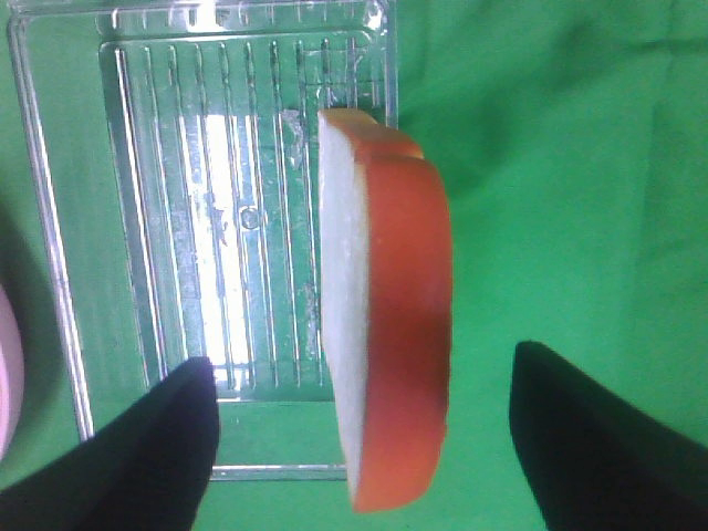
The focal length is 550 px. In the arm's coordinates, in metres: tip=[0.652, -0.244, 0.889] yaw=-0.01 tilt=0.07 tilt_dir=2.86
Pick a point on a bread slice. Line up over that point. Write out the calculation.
Bread slice: at (384, 218)
Spot straight below the gripper: (355, 387)
Offset right in the image: about 0.006 m
Offset up in the image: about 0.035 m
Image right, in the arm's axes = (cos(yaw), sin(yaw)) = (cos(-0.01), sin(-0.01)) = (1.000, -0.010)
Image up, in the arm's axes = (-sin(yaw), cos(yaw)) = (0.010, 1.000)
Move = offset right * image right + offset up * image up = 0.006 * (1.000, -0.010) + 0.035 * (0.010, 1.000) = (0.006, 0.035) m
Goal = tip + move = (0.652, -0.244) + (0.006, 0.035) = (0.658, -0.209) m
Length of the move = sqrt(0.006^2 + 0.035^2) = 0.036 m
Lined up to begin with (within 0.02 m)? 0.036 >= 0.02, so no
